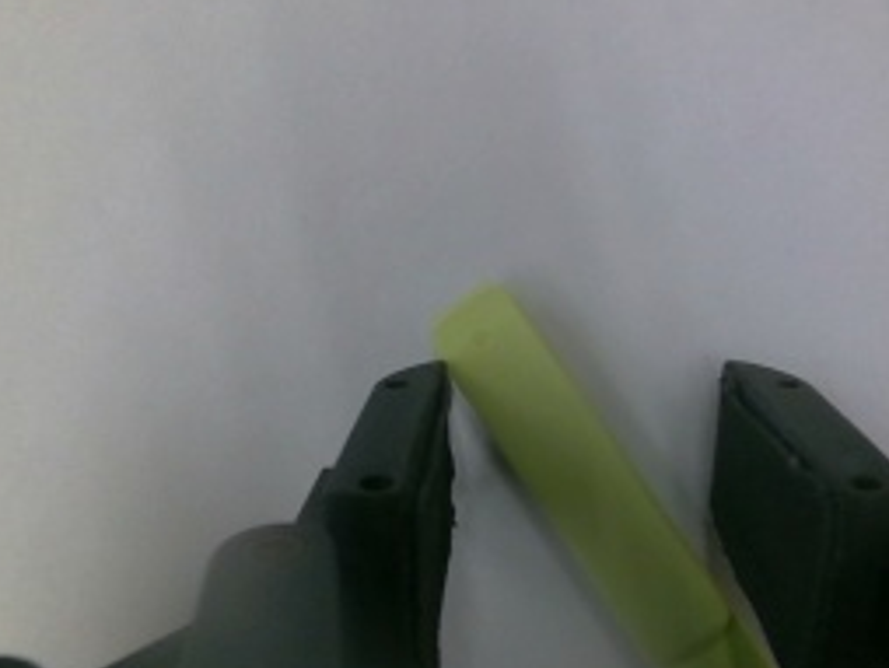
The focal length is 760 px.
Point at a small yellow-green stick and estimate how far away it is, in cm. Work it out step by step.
Position in the image: (614, 526)
Endpoints: (565, 540), (642, 485)
Apparent size = √((642 − 565)² + (540 − 485)²) = 95 px
Physical size ≈ 1.3 cm
Depth = focal length × physical size / apparent size = 760 × 1.3 / 95 = 10.4 cm
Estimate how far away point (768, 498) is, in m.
0.080
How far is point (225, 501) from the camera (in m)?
0.121
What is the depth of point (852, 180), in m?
0.108
